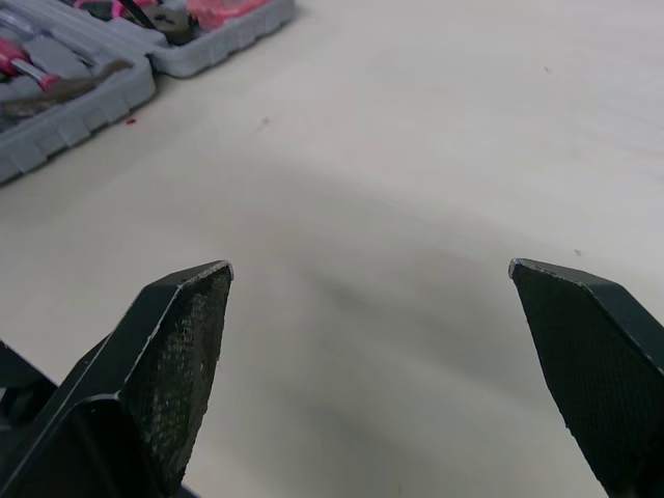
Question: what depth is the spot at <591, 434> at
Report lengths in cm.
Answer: approx. 7.0 cm

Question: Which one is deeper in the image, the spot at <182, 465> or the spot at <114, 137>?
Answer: the spot at <114, 137>

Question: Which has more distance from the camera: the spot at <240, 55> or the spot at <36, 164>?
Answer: the spot at <240, 55>

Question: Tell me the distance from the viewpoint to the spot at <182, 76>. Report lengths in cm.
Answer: approx. 25.7 cm

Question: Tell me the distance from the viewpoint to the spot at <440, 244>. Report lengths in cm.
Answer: approx. 16.6 cm

